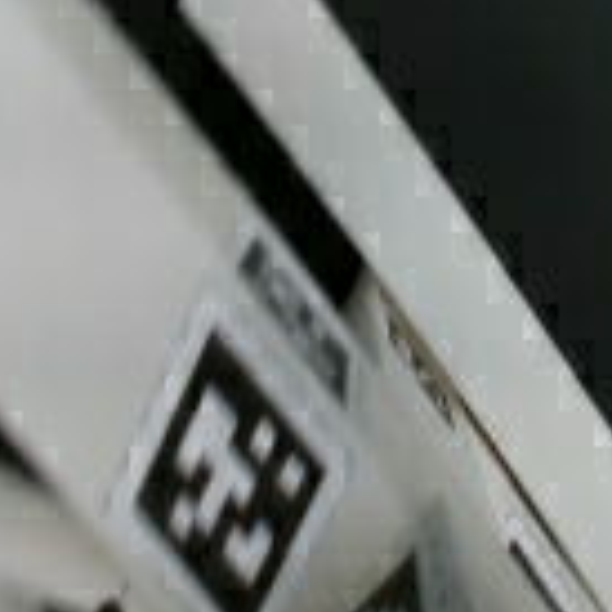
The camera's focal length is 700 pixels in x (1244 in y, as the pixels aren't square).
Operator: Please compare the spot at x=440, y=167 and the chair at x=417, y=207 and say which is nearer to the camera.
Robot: the chair at x=417, y=207
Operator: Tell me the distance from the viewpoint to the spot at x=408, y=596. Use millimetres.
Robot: around 95mm
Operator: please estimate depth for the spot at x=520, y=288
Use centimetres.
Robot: around 19.7cm
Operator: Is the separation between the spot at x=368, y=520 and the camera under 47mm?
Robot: no
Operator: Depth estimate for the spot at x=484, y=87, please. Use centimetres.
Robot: around 19.0cm
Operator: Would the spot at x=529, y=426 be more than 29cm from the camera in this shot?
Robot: no
